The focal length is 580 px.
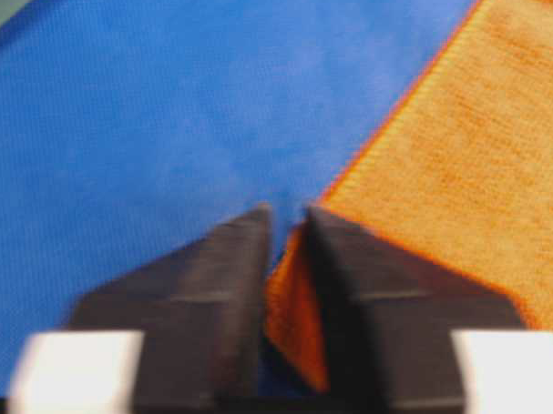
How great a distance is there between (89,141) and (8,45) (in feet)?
0.14

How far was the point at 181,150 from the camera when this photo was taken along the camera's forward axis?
0.17 metres

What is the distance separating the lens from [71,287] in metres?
0.15

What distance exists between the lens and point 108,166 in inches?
6.49

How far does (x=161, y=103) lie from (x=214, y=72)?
0.062 ft

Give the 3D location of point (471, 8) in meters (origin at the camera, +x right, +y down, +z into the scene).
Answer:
(0.064, -0.066, 0.192)

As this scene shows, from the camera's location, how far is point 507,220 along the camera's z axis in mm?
176

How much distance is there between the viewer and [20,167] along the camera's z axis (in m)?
0.16

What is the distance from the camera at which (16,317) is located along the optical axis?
0.15 meters

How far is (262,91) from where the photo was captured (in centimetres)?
17.5

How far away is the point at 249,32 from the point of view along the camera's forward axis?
0.595 feet

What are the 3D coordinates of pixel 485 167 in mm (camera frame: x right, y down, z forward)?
(64, -12, 179)

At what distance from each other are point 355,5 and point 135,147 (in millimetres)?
84

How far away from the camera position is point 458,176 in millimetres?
179

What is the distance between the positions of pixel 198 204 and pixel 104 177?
28 mm

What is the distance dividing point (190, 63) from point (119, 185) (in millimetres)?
44

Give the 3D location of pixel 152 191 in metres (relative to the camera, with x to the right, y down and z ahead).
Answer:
(-0.035, -0.004, 0.163)
